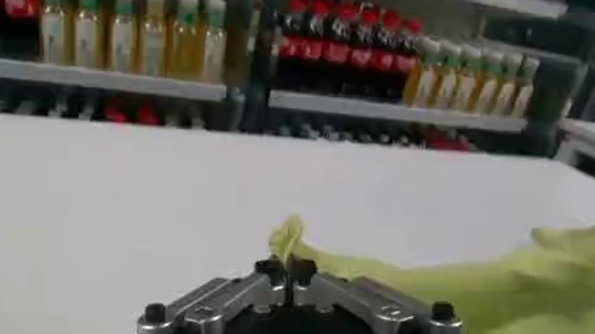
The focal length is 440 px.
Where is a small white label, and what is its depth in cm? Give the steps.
Location: (51, 20)
Endpoints: (51, 13), (54, 62)
Size in pixels = √((54 - 51)² + (62 - 13)²) = 49 px
Real size ≈ 10.5 cm
Distance = focal length × real size / size in pixels = 440 × 10.5 / 49 = 94.3 cm
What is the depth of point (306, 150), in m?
0.602
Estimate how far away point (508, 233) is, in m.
0.495
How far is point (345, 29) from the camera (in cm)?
115.5
